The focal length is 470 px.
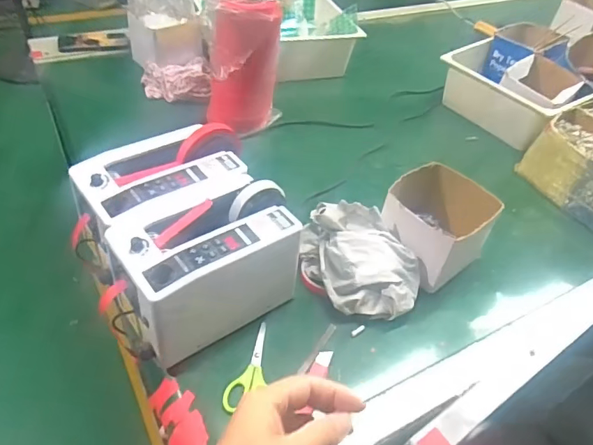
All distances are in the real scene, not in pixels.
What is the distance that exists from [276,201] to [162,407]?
294 mm

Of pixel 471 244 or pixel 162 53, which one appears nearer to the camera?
pixel 471 244

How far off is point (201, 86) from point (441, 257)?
63.3 cm

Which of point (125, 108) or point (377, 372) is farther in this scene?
point (125, 108)

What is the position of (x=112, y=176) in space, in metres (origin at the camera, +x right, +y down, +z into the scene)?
(-0.249, -0.062, 0.632)

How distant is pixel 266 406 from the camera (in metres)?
0.282

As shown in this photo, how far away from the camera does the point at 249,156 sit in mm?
933

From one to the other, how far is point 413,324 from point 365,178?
313mm

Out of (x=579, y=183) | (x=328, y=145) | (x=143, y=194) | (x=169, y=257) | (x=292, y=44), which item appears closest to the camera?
(x=169, y=257)

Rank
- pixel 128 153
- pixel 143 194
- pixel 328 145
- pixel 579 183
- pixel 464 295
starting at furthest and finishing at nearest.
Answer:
pixel 328 145 > pixel 579 183 > pixel 464 295 > pixel 128 153 > pixel 143 194

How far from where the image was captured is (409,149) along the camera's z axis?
95.9 centimetres

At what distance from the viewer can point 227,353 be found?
0.613 meters

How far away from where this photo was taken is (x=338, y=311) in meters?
0.668

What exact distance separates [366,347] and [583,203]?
0.514 meters

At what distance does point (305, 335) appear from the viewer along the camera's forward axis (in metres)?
0.648

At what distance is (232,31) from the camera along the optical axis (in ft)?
2.693

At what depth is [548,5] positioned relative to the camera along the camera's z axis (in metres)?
1.470

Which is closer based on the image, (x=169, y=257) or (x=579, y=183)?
(x=169, y=257)

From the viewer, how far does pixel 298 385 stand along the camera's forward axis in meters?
0.296

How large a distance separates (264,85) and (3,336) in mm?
1135

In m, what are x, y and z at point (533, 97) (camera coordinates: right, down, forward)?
(0.480, -0.254, 0.948)

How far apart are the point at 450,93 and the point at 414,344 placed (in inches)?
26.81

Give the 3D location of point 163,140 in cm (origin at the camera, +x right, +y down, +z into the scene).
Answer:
(-20.2, -12.5, 71.2)
